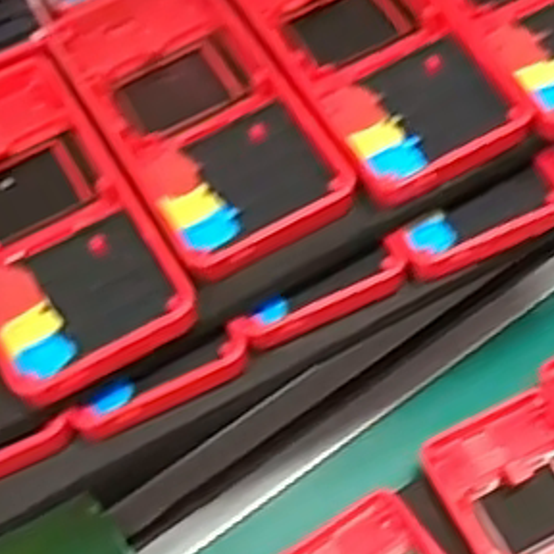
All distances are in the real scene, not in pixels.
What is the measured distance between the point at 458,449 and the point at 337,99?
0.505ft

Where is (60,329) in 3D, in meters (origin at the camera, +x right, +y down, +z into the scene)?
(-0.068, 0.017, 0.344)

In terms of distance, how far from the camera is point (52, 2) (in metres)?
0.418

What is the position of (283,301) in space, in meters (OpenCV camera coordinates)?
(0.002, 0.008, 0.368)

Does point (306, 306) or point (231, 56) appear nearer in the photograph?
point (306, 306)

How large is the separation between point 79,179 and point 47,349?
7.2 centimetres

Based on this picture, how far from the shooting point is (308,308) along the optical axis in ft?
1.183

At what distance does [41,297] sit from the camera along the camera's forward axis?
351mm

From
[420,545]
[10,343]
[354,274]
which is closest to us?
[10,343]

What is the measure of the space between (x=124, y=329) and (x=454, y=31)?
15.8 centimetres

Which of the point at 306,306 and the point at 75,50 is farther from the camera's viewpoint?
the point at 75,50

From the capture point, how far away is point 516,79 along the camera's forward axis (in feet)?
1.223

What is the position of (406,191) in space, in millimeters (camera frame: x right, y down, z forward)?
(43, -28, 361)

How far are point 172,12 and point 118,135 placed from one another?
0.198 ft

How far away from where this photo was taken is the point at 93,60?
1.321 feet

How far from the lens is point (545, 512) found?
42.8 centimetres

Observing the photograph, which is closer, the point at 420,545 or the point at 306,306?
the point at 306,306

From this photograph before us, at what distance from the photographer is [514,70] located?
1.238ft

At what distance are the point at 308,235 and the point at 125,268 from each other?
0.061 m

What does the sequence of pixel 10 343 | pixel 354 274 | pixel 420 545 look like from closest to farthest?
pixel 10 343 → pixel 354 274 → pixel 420 545

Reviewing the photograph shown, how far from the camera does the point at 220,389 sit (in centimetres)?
36.3

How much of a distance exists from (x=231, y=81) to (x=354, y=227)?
7.6 centimetres

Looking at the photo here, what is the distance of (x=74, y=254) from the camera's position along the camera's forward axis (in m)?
0.357
